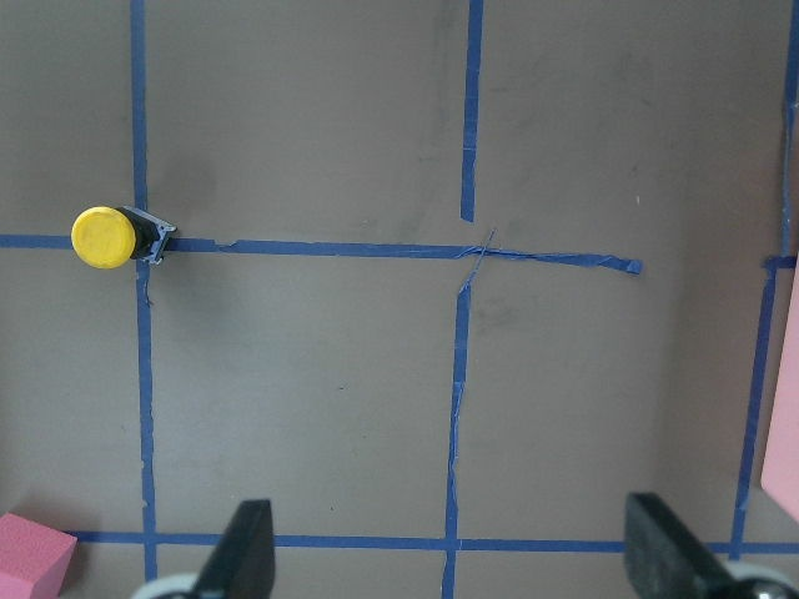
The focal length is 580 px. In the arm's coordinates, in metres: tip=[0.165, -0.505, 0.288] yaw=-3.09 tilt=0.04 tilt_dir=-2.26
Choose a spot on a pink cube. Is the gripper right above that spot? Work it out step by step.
Pink cube: at (34, 552)
Where the gripper would land: (411, 347)
Offset right in the picture ≈ -0.288 m
Offset up in the picture ≈ -0.146 m
Picture right, in the arm's axes = (cos(yaw), sin(yaw)) = (cos(-3.09), sin(-3.09)) = (-0.999, -0.052)
Picture up, in the arm's axes = (-sin(yaw), cos(yaw)) = (0.052, -0.999)
Move = offset right · picture right + offset up · picture up = -0.288 · (-0.999, -0.052) + (-0.146) · (0.052, -0.999) = (0.280, 0.161) m
Goal = tip + move = (0.165, -0.505) + (0.280, 0.161) = (0.445, -0.344) m
Distance to move = √(0.280² + 0.161²) = 0.323 m
Lined up (within 0.02 m)? 0.323 ≥ 0.02, so no
